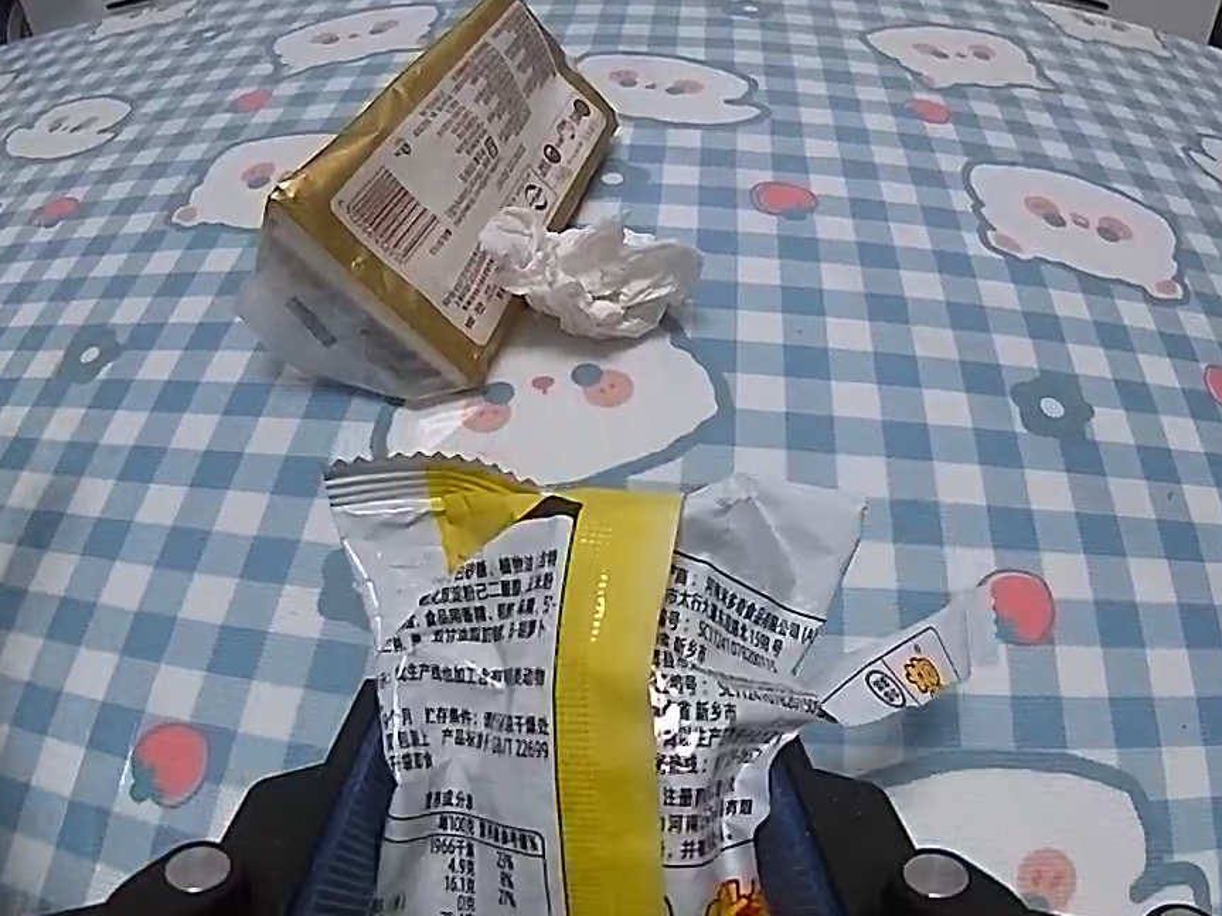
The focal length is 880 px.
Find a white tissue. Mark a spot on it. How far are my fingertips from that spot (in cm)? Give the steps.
Where the fingertips would meet: at (584, 731), depth ≈ 12.9 cm
White tissue: at (606, 281), depth ≈ 26.4 cm
Forward = object depth - fingertip depth = 26.4 - 12.9 = 13.5 cm
Right of the fingertips ≈ 0.8 cm
Down from the fingertips ≈ -10.1 cm
Total distance = √(forward² + right² + down²) = √(13.5² + 0.8² + (-10.1)²) = 16.9 cm
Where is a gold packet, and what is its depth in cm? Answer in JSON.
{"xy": [370, 286], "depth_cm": 24.2}
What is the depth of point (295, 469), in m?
0.255
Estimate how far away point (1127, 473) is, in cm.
23.6
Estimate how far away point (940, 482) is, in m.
0.239
